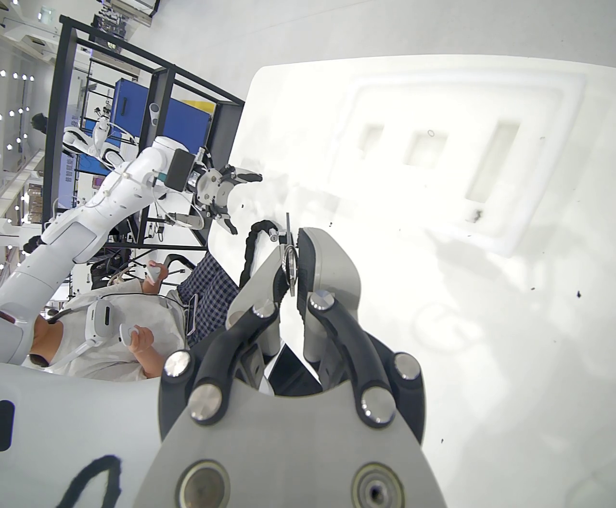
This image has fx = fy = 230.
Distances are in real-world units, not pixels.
What is the direct line distance between point [476, 384] and point [329, 110]? Answer: Around 0.521 m.
Please report the distance between the lens and point [268, 59]. Answer: It's about 1.527 m away.
how far away is point [527, 192] from the camera in this shot Answer: 0.234 m or so.
Please report the distance between the lens and point [476, 384]. Answer: Around 0.282 m.
Which of point [329, 110] or point [465, 384] is the shorter distance from the camera? Answer: Point [465, 384], by the look of it.
